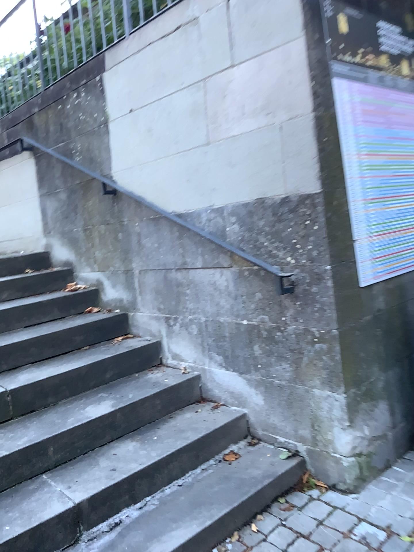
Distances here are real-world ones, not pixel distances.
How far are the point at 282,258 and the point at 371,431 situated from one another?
2.77 feet

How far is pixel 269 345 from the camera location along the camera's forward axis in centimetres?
220

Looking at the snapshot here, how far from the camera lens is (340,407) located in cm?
195

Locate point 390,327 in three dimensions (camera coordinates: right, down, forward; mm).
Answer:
(856, 269, 2141)

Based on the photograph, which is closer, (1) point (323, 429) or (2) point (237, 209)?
(1) point (323, 429)

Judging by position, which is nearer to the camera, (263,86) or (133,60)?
(263,86)

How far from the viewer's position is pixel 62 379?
2367mm

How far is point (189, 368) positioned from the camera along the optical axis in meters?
2.64

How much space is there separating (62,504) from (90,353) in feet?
3.26

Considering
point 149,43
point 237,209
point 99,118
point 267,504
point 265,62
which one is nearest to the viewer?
point 267,504

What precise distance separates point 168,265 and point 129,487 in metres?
1.22

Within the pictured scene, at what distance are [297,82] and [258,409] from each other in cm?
153

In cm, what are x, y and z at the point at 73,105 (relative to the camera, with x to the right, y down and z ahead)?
(-94, -117, 327)

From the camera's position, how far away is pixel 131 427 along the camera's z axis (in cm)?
225

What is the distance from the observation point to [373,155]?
7.08 ft

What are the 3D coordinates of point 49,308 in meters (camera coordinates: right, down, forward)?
(-1.01, 0.25, 2.98)

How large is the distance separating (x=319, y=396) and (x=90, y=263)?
6.42ft

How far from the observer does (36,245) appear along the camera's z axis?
4.16m

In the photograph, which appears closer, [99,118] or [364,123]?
[364,123]

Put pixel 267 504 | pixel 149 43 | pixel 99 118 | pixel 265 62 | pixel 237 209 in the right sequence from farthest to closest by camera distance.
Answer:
pixel 99 118 → pixel 149 43 → pixel 237 209 → pixel 265 62 → pixel 267 504

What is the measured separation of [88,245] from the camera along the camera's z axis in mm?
3320

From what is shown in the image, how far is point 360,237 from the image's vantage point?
2.07m

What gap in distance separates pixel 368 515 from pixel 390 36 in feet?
7.22
